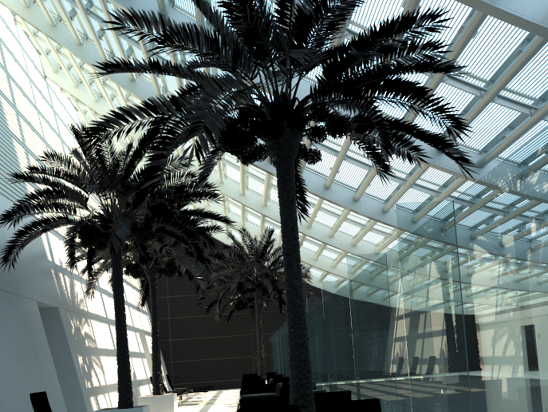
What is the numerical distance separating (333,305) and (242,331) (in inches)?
1108

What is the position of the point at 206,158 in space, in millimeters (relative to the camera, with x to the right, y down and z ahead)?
(-1057, -727, 11294)

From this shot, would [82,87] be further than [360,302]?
Yes

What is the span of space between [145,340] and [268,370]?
809 cm

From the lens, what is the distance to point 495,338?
502 cm

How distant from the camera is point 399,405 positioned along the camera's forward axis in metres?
8.26

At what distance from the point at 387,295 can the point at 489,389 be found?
11.4 ft

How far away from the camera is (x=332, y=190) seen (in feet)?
70.5

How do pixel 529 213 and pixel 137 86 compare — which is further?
pixel 137 86

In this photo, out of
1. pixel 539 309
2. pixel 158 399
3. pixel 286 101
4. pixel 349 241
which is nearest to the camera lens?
pixel 539 309

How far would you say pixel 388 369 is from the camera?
8419 millimetres

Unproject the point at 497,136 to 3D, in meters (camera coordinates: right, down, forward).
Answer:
(4.64, -1.43, 14.68)

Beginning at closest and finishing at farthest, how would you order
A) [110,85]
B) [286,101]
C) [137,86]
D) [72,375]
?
[286,101] → [72,375] → [137,86] → [110,85]

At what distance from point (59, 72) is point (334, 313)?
2053 cm

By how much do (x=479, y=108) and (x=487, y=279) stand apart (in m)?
8.35

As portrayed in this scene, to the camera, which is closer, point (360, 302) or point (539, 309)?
point (539, 309)

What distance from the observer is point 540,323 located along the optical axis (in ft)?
14.0

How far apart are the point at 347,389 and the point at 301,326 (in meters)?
2.69

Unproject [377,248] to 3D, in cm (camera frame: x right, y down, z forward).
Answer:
(399, 165, 2670)

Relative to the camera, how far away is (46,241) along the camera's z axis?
19.5m

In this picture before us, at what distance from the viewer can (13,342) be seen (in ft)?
45.2

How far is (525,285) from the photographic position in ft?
14.7

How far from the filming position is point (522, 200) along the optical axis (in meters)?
4.53
